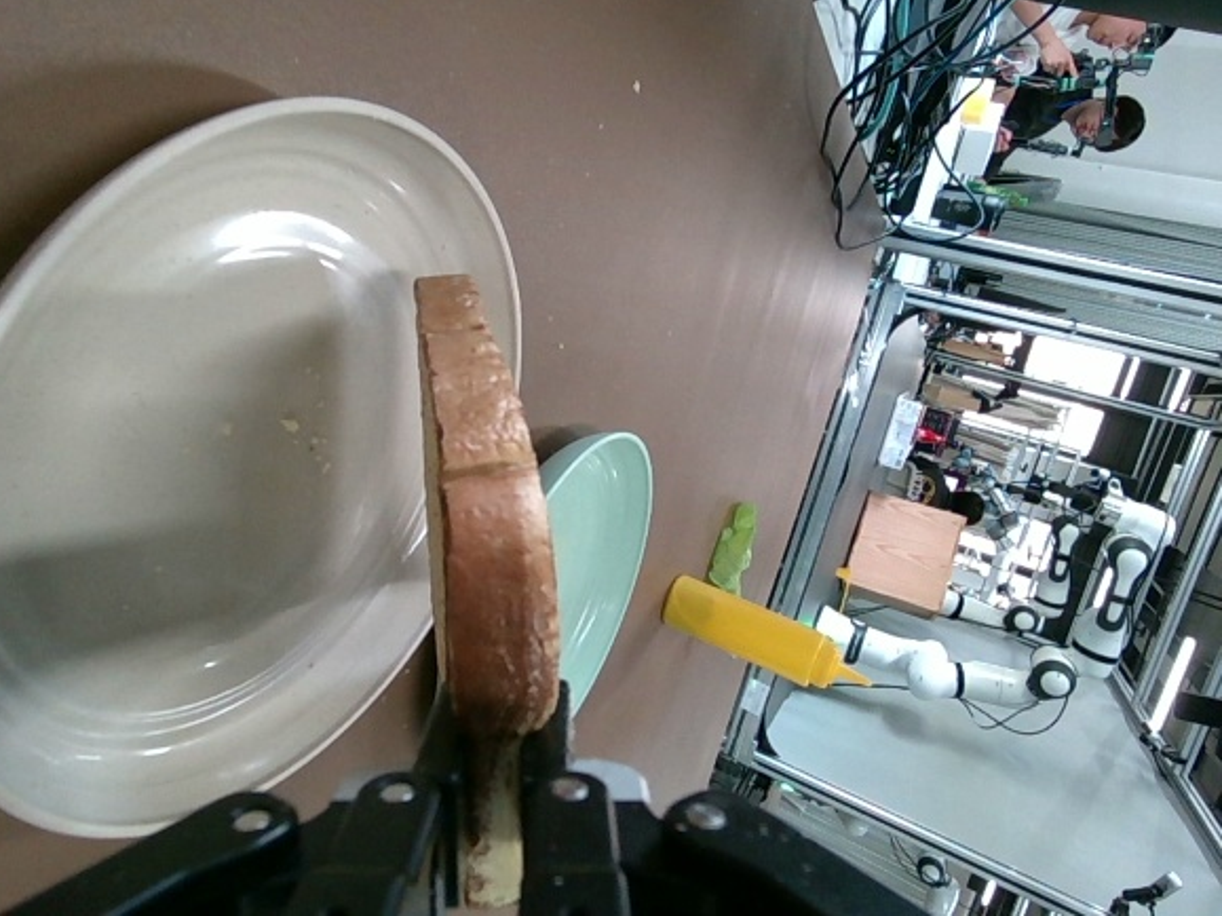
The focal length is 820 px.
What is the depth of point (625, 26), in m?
0.353
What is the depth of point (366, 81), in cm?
23.1
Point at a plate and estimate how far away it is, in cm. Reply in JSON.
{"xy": [146, 537], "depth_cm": 20.5}
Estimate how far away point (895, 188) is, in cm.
115.5
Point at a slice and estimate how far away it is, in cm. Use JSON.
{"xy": [488, 558], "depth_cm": 12.5}
